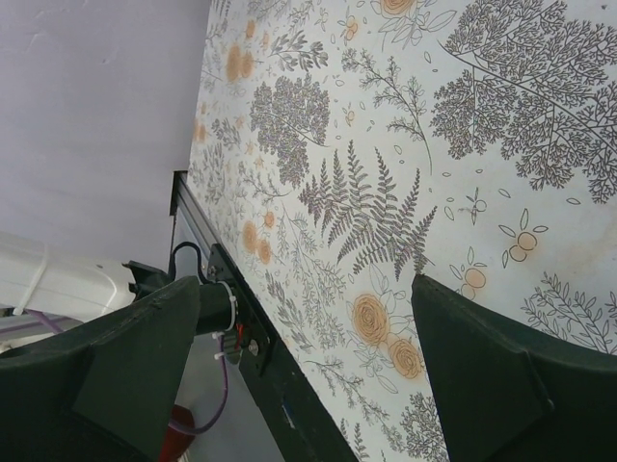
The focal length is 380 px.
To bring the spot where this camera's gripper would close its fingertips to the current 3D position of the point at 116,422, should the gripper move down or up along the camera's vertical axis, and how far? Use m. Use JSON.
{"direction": "down", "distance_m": 0.023}

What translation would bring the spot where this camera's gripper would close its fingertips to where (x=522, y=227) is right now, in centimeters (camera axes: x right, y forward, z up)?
(11.1, 4.4, 2.3)

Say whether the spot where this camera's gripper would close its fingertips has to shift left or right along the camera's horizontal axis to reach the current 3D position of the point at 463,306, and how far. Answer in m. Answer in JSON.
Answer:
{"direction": "right", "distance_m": 0.045}

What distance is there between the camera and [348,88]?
0.978ft

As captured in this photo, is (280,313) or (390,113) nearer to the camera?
(390,113)

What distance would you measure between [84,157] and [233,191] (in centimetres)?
28.9

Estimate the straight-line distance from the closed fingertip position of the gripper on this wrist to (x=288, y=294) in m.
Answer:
0.246

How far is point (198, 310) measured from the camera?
0.144 m

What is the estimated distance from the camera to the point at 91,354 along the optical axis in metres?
0.075

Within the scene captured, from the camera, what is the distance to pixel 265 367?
17.58 inches

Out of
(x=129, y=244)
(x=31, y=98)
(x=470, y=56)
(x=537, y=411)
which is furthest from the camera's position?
(x=129, y=244)

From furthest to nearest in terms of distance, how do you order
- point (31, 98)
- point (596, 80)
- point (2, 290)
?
point (31, 98)
point (2, 290)
point (596, 80)

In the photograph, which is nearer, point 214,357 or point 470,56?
point 470,56

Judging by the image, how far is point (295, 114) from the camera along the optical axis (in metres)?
0.362

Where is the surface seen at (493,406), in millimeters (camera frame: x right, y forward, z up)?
(41, 83, -38)

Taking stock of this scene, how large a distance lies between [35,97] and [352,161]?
491 mm

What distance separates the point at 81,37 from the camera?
50.8 centimetres

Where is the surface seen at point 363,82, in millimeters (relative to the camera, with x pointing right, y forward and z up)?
(41, 283, 115)

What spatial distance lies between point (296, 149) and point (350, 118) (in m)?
0.081

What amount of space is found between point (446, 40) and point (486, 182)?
0.090 metres

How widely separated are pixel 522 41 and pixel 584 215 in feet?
0.301

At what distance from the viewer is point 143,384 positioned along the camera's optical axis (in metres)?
0.098

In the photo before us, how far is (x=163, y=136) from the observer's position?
2.097 feet

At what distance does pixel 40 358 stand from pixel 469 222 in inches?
8.20

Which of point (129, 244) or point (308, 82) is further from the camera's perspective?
point (129, 244)

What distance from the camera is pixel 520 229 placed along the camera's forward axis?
19.5 centimetres

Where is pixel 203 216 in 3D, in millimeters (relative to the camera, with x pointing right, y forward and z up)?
(-166, 598, 30)
